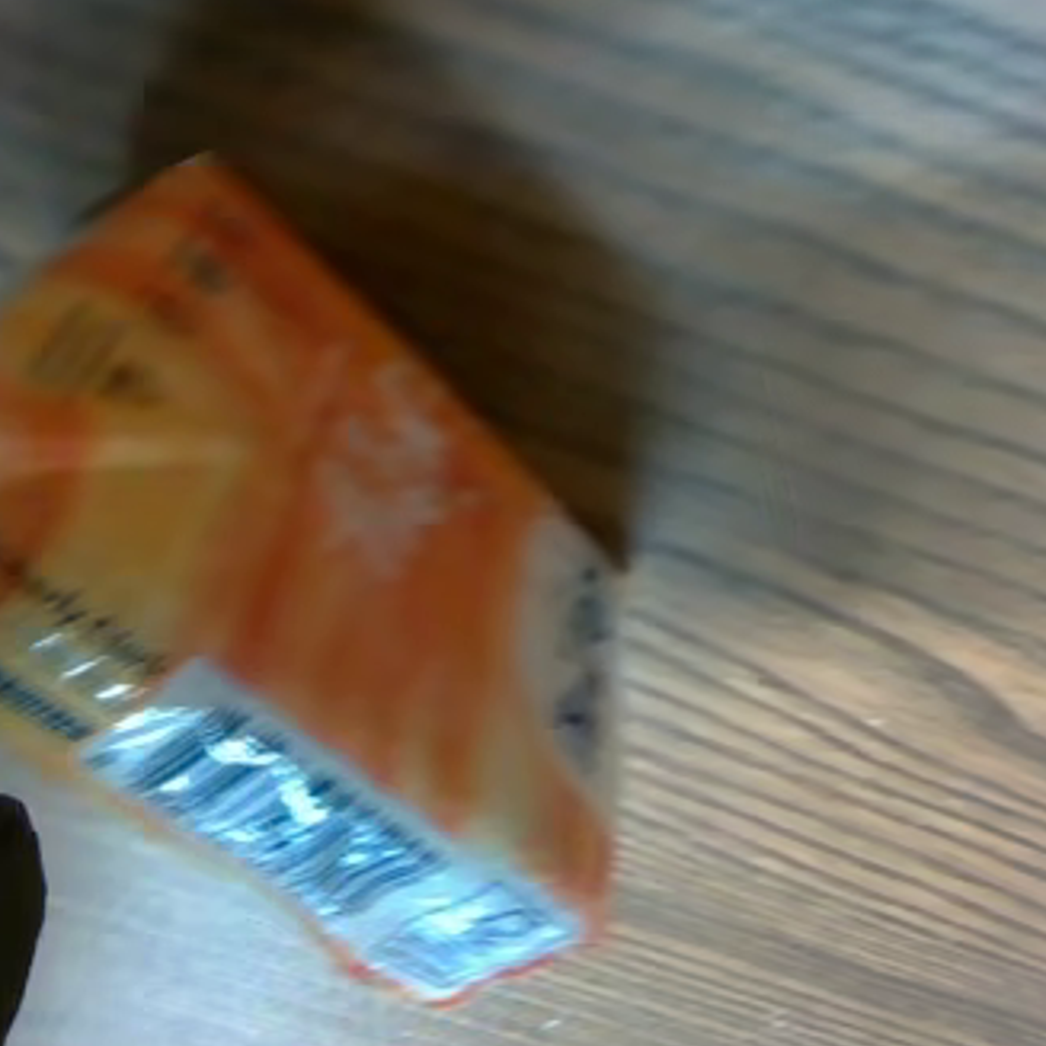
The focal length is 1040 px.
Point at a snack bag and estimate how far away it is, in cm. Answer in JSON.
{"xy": [180, 532], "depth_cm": 7.9}
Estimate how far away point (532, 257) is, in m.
0.113
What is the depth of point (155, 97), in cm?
10.4
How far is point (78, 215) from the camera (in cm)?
11.1
